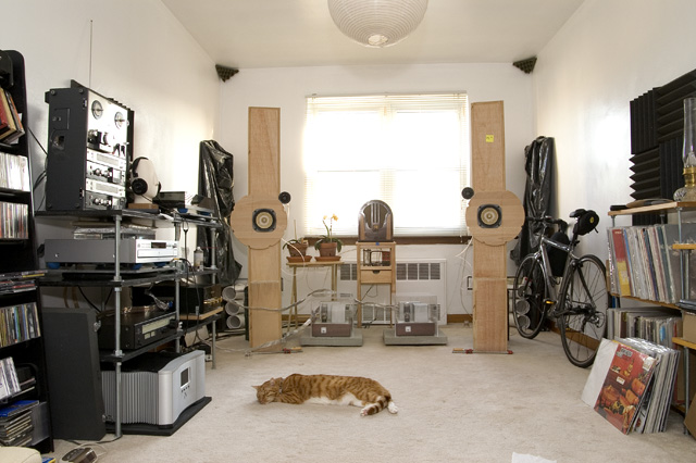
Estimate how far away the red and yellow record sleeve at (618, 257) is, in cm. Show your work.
Endpoints: (615, 227), (623, 296)
True size ≈ 40.1 cm
Size in the image = sqrt((623 - 615)^2 + (296 - 227)^2) = 69 px
Focal length ≈ 460 px
Depth = focal length * true size / size in the image = 460 * 40.1 / 69 = 267.3 cm
